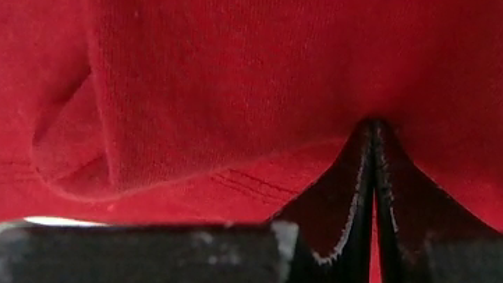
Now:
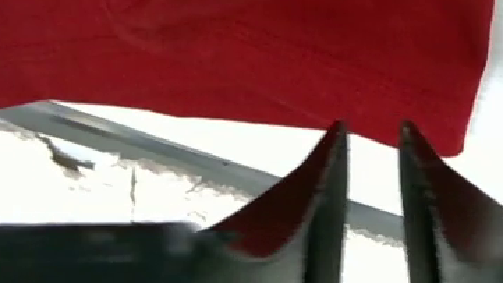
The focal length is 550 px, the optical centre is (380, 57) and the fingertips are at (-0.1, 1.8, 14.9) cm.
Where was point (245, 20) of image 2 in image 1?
[225, 169]
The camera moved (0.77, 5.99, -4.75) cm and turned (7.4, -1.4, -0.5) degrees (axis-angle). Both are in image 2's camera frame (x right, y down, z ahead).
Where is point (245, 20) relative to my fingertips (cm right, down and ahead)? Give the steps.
Match in image 1: (225, 169)
Lens distortion: small
With the camera's turn undone = (225, 169) rotated by (-7.4, 1.4, 0.5) degrees = (233, 243)
Parallax in y = 243 - 20 = 223 px
Pixels from centre = 243 - 57 = 186 px
Depth = (focal length · move down - pixels from centre · move ahead) / parallax = (550 · 5.99 - 186 · (-4.75)) / 223 = (3294.5 - (-883.5)) / 223 = 4178 / 223 = 18.7 cm
Right of the camera = (x - centre x) · depth / focal length = (245 - 380) · 18.7 / 550 = -4.6 cm
Down from the camera = (y - centre y) · depth / focal length = (20 - 57) · 18.7 / 550 = -1.3 cm
Offset = (right, down, depth) - fingertips = (-4.6, -1.3, 18.7) - (-0.1, 1.8, 14.9) = (-4.5, -3.1, 3.8) cm
Is that point where the fingertips would close? no
